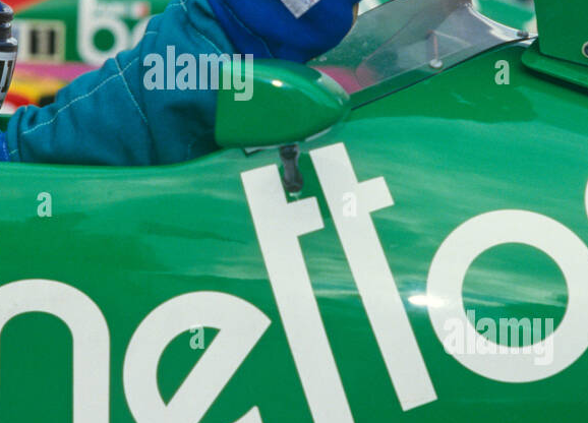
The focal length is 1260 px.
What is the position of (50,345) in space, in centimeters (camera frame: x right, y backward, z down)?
(-28, -145, 15)

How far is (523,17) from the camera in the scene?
5.00 meters

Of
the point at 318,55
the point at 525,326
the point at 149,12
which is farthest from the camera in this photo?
the point at 149,12

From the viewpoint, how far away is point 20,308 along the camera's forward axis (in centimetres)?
145

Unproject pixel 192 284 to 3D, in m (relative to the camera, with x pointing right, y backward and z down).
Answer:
(-0.12, -1.44, 0.08)

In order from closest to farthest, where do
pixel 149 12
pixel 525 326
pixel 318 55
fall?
pixel 525 326
pixel 318 55
pixel 149 12

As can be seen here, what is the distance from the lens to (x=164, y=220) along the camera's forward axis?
1467 mm

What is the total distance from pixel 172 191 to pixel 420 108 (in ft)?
1.10

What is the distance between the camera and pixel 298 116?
4.71 ft

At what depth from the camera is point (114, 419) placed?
1.45 m

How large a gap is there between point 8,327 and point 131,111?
1.21ft

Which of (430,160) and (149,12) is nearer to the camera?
(430,160)

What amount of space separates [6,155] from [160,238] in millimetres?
385

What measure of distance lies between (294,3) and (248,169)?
0.26m

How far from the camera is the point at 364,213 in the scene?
4.85 ft

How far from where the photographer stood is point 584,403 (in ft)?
4.65

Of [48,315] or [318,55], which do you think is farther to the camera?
[318,55]

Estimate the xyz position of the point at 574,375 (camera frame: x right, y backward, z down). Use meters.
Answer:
(0.30, -1.42, 0.18)

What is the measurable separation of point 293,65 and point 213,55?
0.19m

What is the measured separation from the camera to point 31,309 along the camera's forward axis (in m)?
1.45

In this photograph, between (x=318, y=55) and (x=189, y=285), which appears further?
(x=318, y=55)

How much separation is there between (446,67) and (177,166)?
396 mm

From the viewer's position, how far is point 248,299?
1.44 m
